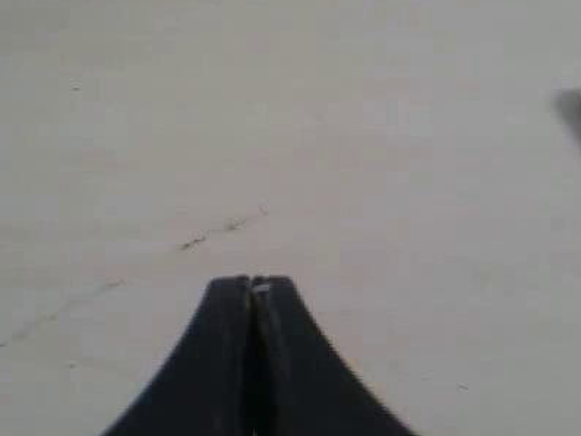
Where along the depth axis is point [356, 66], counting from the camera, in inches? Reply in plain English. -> Point [356, 66] has a depth from the camera of 21.4 in.
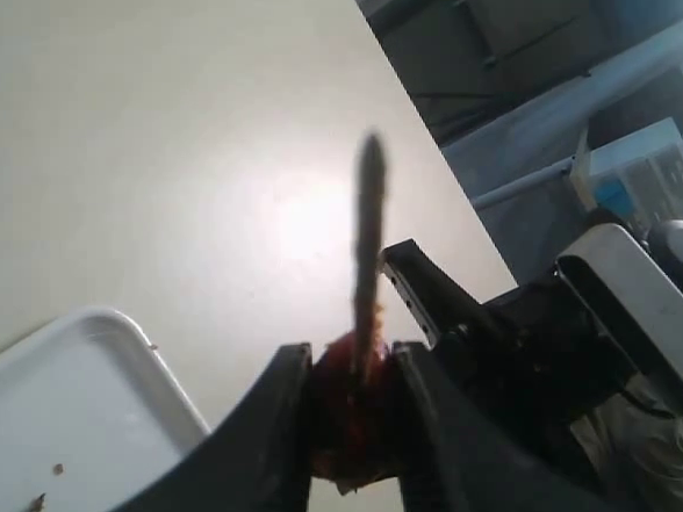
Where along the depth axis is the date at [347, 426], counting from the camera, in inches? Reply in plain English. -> The date at [347, 426] has a depth from the camera of 4.2 in.
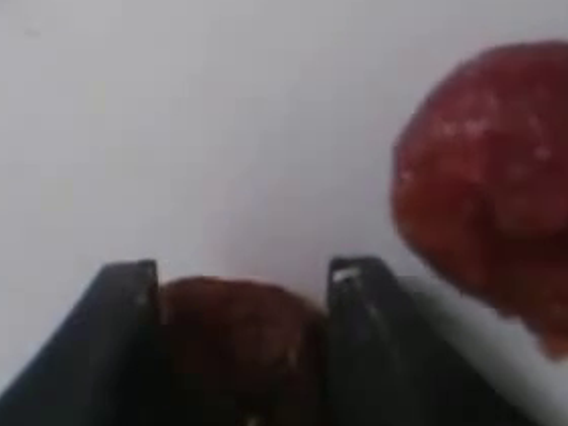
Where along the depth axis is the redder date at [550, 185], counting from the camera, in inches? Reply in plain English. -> The redder date at [550, 185] has a depth from the camera of 3.4 in.
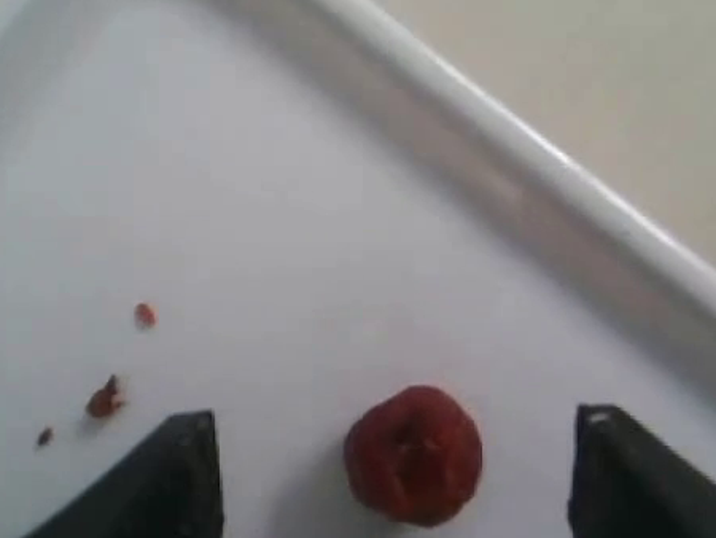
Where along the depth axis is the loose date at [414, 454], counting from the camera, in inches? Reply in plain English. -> The loose date at [414, 454] has a depth from the camera of 5.4 in.
